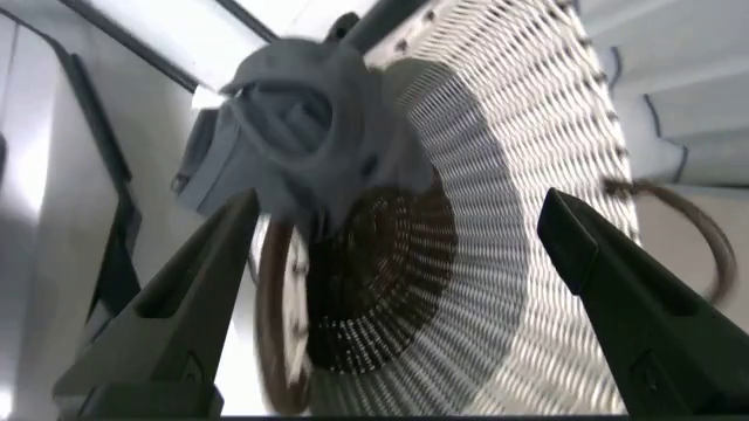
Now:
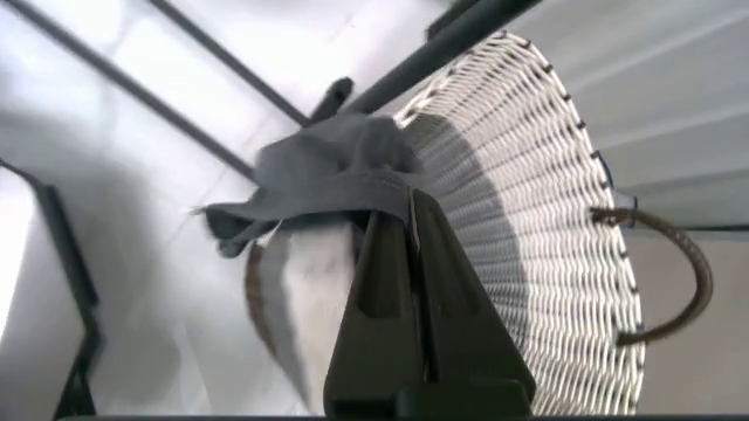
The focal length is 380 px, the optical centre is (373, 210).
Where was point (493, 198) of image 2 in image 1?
[497, 157]
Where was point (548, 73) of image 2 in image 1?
[564, 10]
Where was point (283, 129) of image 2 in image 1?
hidden
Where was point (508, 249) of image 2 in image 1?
[511, 214]
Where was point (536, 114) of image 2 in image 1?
[549, 62]
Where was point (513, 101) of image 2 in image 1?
[522, 46]
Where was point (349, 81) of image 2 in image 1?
[354, 16]
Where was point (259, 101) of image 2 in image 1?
[252, 41]
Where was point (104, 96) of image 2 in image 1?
[85, 40]
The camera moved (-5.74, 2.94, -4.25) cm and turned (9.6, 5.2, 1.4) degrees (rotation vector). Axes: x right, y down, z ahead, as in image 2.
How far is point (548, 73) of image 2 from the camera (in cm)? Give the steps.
Same point in image 1: (564, 10)
Lens distortion: small
Without the rotation = (564, 10) rotated by (-9.6, -5.2, -1.4) degrees = (508, 87)
Parallax in x = 508 - 548 = -40 px
Pixels from centre = 508 - 373 = 135 px
Depth = (focal length × move right - pixels from centre × move ahead) / parallax = (380 × (-5.74) - 135 × (-4.25)) / (-40) = (-2181.2 - (-573.75)) / (-40) = -1607.45 / (-40) = 40.2 cm
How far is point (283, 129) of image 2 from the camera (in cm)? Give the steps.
Same point in image 1: hidden, so can't triangulate
Depth by eye ≈ 70.3 cm
